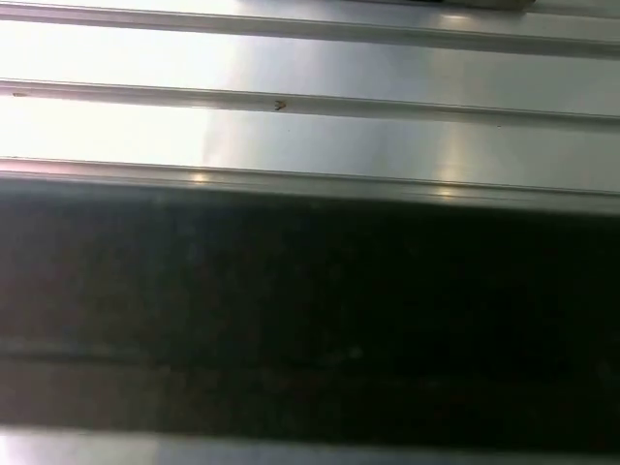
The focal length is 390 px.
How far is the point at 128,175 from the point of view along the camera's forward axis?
0.19 metres

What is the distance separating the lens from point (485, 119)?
198 millimetres

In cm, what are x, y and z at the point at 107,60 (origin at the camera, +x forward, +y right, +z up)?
(19.5, -10.3, 9.0)

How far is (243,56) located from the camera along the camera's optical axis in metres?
0.20

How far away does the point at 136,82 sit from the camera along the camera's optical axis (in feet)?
0.64

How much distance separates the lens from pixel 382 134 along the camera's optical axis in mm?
197

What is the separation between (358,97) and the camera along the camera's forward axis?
0.645 ft

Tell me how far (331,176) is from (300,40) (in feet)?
0.24

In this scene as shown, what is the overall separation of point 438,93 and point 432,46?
0.084 feet

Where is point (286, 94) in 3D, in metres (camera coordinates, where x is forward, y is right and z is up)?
(0.198, -0.011, 0.073)

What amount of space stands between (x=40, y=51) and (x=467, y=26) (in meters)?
0.22

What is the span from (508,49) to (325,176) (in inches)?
4.64

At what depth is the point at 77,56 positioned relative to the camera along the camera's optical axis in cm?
19.5

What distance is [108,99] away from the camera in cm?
19.5

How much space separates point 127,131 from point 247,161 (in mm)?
63

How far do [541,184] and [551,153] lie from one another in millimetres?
18

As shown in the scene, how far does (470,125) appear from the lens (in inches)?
7.79

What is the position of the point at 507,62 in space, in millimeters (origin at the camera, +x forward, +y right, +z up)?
(198, 104, 91)
